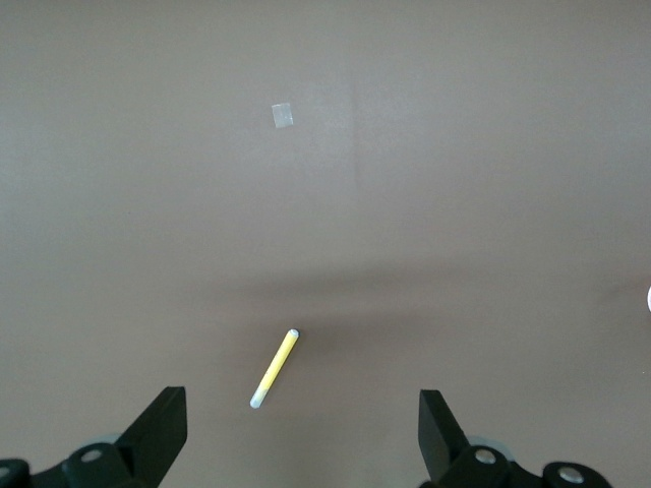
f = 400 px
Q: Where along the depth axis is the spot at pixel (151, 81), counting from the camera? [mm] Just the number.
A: 517
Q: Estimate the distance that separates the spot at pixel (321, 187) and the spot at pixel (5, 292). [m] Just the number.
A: 0.485
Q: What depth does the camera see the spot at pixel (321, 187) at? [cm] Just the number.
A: 53.2
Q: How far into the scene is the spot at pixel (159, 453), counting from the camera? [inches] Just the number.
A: 5.0
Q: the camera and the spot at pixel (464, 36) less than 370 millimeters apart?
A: nope
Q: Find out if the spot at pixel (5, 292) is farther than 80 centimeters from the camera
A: nope
